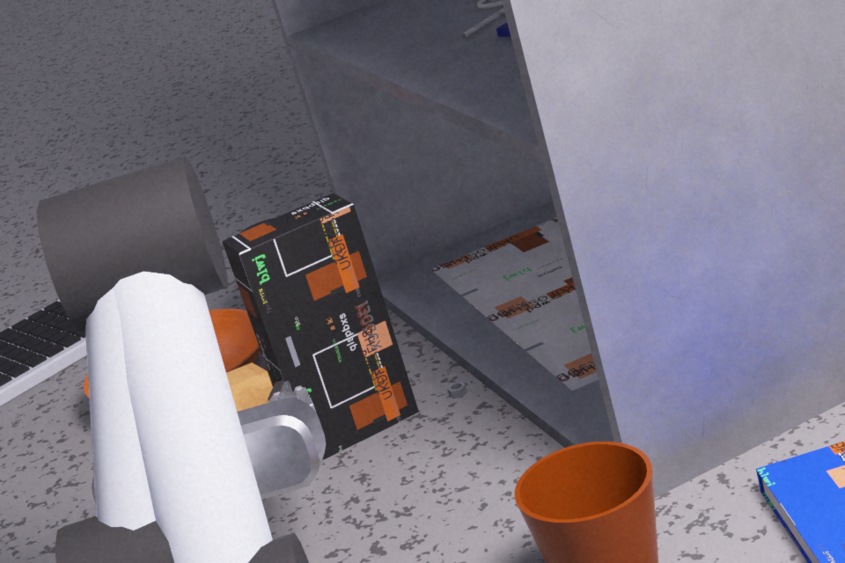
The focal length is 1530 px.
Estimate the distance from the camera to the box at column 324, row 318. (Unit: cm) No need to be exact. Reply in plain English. It's about 110 centimeters away.
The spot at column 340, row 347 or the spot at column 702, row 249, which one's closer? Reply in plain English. It's the spot at column 702, row 249.
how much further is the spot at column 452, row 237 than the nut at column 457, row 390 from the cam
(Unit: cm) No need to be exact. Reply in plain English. Roughly 24 centimeters.
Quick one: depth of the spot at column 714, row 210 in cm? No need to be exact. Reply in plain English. That's 93 centimeters.
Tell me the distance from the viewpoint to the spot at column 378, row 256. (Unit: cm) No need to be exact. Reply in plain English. About 138 centimeters from the camera.
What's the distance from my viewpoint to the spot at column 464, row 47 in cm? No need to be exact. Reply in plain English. It's 111 centimeters away.
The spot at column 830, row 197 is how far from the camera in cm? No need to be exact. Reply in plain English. Somewhere near 96 centimeters.
